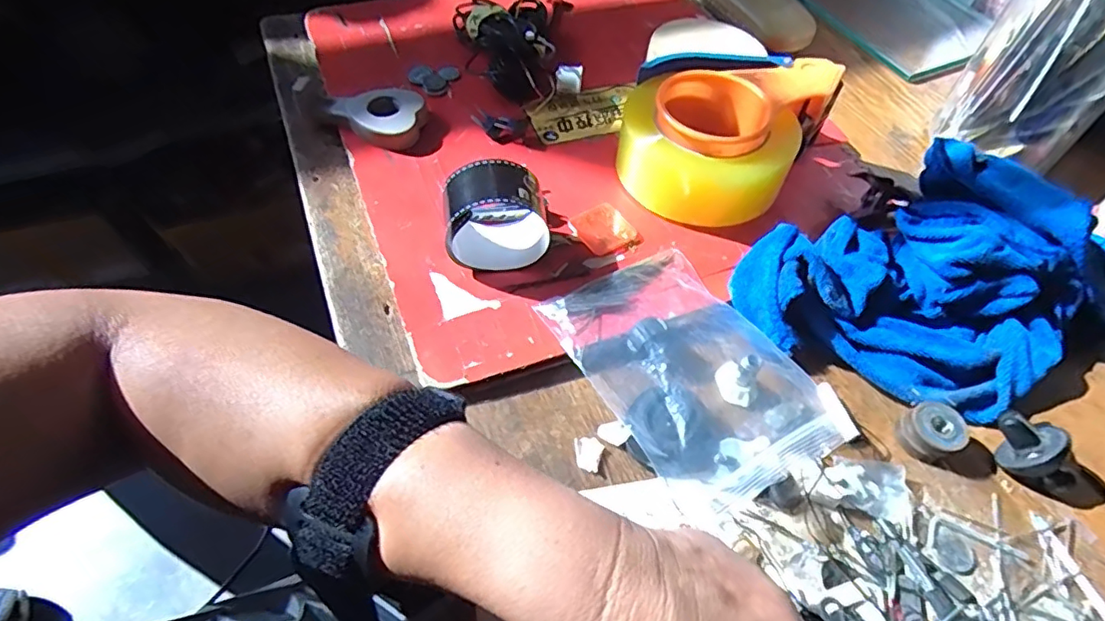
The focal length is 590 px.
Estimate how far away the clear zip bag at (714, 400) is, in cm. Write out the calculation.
Edges: (624, 266), (781, 480)
Actual span ≈ 15.1 cm
Span in the image = √((781 - 624)² + (480 - 266)²) = 265 px
Distance from the camera = focal length × actual span / span in the image = 590 × 15.1 / 265 = 33.6 cm
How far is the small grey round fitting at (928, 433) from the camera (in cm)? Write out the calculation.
Edges: (895, 432), (969, 432)
Actual span ≈ 4.2 cm
Span in the image = 969 - 895 = 74 px
Distance from the camera = focal length × actual span / span in the image = 590 × 4.2 / 74 = 33.5 cm
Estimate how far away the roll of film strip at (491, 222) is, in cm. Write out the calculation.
Edges: (497, 159), (497, 271)
Actual span ≈ 7.0 cm
Span in the image = 271 - 159 = 112 px
Distance from the camera = focal length × actual span / span in the image = 590 × 7.0 / 112 = 36.9 cm
